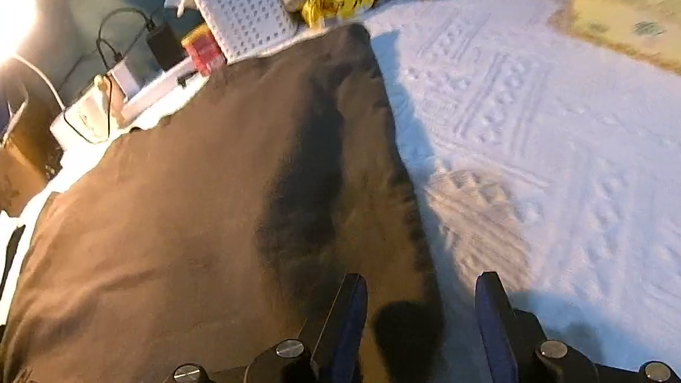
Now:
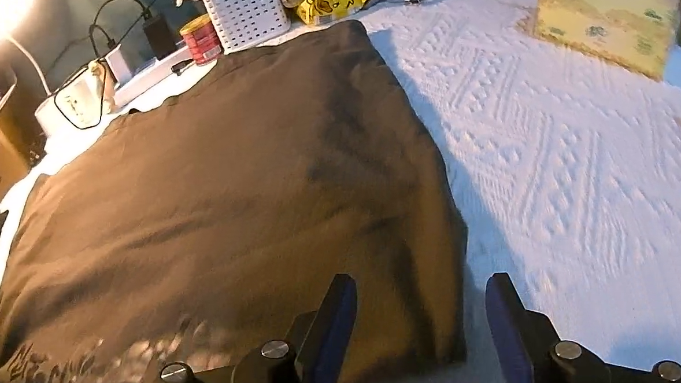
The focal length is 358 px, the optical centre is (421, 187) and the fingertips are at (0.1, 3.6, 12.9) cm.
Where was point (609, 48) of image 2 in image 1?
[663, 51]
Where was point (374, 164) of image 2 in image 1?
[348, 205]
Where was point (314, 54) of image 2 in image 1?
[302, 66]
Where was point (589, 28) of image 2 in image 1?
[636, 24]
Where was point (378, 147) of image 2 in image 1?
[352, 185]
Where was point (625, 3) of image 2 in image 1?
out of view
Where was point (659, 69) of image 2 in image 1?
out of view
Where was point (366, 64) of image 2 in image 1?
[357, 77]
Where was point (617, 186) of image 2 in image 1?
[669, 260]
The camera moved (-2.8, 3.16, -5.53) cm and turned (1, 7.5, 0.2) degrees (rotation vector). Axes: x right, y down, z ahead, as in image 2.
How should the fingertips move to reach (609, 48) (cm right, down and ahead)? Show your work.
Same point in image 1: (663, 51)
Lens distortion: significant, but it mostly cancels in the depth
Without the rotation = (663, 51) rotated by (-1, -7.5, -0.2) degrees = (598, 67)
Disparity in y = 67 − 48 = 19 px
Pixels from centre = 67 − 187 = -120 px
Depth = (focal length × move down − pixels from centre × move ahead) / disparity = (358 × 3.16 − (-120) × (-5.53)) / 19 = (1131.28 − 663.6) / 19 = 467.68 / 19 = 24.6 cm
Right of the camera ≈ 15.4 cm
Down from the camera ≈ -11.3 cm
From the fingertips = (right, down, depth) − fingertips = (15.4, -11.3, 24.6) − (0.1, 3.6, 12.9) = (15.3, -14.9, 11.7) cm
Would closing now pinch that exact spot? no
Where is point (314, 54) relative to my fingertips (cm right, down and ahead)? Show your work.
Same point in image 1: (302, 66)
Lens distortion: significant, but it mostly cancels in the depth
Without the rotation = (302, 66) rotated by (-1, -7.5, -0.2) degrees = (248, 67)
Disparity in x = 248 − 314 = -66 px
Pixels from centre = 248 − 421 = -173 px
Depth = (focal length × move right − pixels from centre × move ahead) / disparity = (358 × (-2.8) − (-173) × (-5.53)) / (-66) = (-1002.4 − 956.69) / (-66) = -1959.09 / (-66) = 29.7 cm
Right of the camera ≈ -9.6 cm
Down from the camera ≈ -12.0 cm
From the fingertips = (right, down, depth) − fingertips = (-9.6, -12.0, 29.7) − (0.1, 3.6, 12.9) = (-9.7, -15.6, 16.8) cm
Would closing now pinch that exact spot? no
